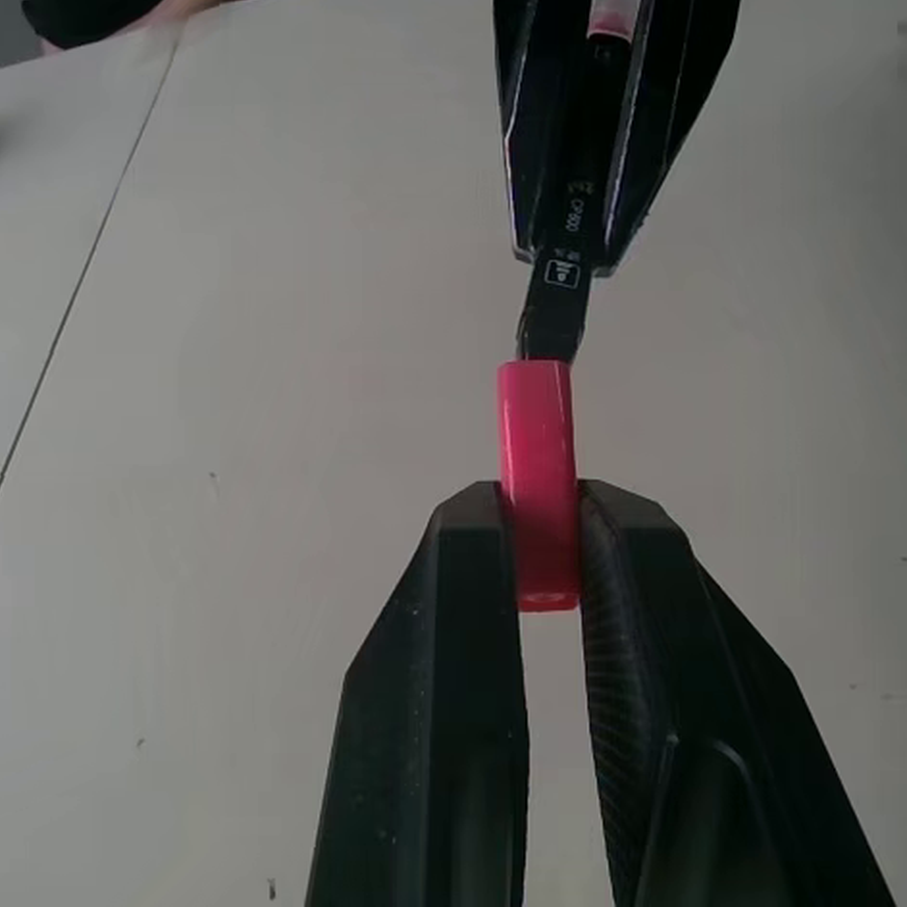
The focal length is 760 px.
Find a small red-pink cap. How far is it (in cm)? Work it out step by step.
Location: (538, 474)
Edges: (530, 361), (547, 611)
Apparent size = √((547 − 530)² + (611 − 361)²) = 251 px
True size ≈ 3.2 cm
Depth = focal length × true size / apparent size = 760 × 3.2 / 251 = 9.7 cm
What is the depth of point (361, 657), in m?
0.068
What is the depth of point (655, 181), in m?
0.114
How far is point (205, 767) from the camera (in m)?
0.156
